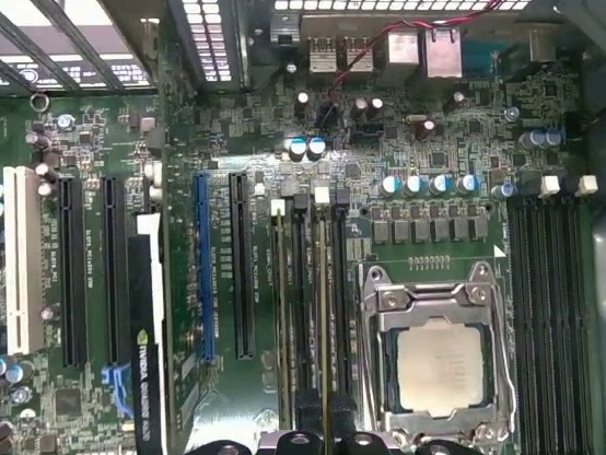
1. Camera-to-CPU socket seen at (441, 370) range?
Approx. 21.3 centimeters
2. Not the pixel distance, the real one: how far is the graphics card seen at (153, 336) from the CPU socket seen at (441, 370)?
Approx. 14.2 centimeters
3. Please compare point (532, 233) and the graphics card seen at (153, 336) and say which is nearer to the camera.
The graphics card seen at (153, 336)
